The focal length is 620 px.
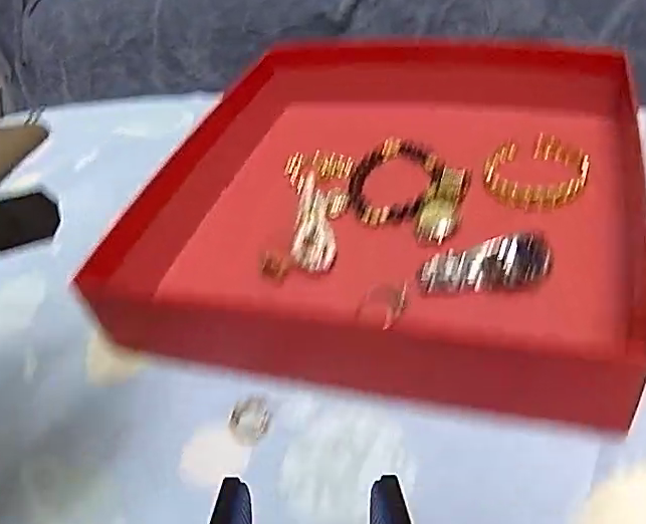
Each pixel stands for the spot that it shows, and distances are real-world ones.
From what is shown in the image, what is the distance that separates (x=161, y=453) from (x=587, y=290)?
0.20 metres

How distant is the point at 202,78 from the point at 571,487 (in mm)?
908

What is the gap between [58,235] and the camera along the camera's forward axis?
390 mm

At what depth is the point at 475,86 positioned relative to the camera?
0.38 metres

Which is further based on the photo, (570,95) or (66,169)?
(66,169)

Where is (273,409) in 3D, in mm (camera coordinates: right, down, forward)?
(-20, 61, 252)

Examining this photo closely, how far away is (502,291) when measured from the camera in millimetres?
275

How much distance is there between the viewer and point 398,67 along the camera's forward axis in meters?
0.40

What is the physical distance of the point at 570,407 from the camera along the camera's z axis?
0.20 metres

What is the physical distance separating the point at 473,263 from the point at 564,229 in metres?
0.06

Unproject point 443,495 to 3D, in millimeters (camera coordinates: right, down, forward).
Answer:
(44, 83, 207)

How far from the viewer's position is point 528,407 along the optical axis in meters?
0.21

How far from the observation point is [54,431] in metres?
0.27

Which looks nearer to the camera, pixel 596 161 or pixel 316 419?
pixel 316 419

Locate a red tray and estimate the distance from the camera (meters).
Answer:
[368, 372], 0.232 meters

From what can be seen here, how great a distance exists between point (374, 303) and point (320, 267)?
0.114ft

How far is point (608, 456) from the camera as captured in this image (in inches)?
8.00

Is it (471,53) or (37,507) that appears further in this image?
(471,53)
